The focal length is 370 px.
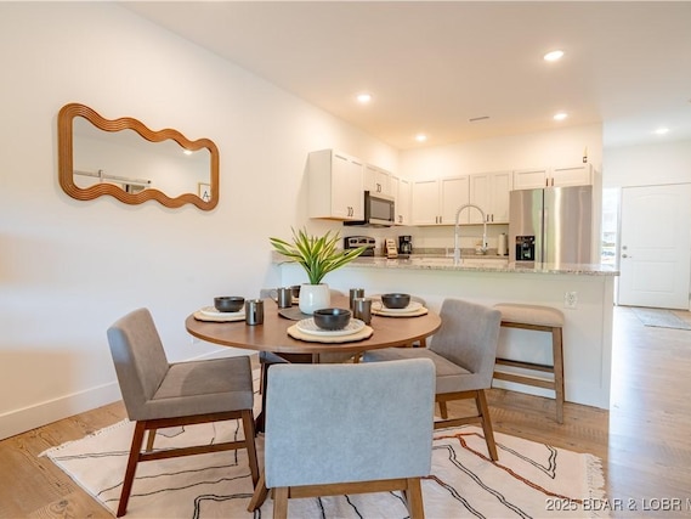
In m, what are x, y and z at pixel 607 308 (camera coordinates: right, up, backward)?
(1.69, -0.31, -2.46)

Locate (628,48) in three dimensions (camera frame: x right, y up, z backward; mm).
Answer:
(2202, 1650, -2986)

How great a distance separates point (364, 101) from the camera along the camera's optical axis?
404 cm

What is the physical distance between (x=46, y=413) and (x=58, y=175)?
4.59 feet

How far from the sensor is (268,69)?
10.9 ft

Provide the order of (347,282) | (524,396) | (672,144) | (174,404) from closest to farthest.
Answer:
(174,404) < (524,396) < (347,282) < (672,144)

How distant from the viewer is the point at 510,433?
2.13 metres

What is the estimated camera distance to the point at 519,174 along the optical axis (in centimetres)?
509

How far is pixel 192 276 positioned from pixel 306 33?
2.04 meters

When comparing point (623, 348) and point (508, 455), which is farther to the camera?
point (623, 348)

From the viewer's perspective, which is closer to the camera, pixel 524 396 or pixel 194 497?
pixel 194 497

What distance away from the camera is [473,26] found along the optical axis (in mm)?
2650

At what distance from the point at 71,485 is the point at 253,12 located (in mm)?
2860

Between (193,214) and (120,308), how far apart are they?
2.89 ft

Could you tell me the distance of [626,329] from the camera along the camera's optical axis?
15.5ft

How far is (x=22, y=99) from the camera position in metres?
1.97

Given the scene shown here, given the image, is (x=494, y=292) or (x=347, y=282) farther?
(x=347, y=282)

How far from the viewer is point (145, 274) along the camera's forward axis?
8.51 ft

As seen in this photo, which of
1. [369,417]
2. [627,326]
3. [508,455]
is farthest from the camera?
[627,326]

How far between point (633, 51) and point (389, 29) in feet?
6.57

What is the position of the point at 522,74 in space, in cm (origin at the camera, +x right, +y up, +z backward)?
(159, 167, -341)

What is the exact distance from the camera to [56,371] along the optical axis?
2.15 metres

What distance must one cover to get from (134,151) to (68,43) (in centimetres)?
68
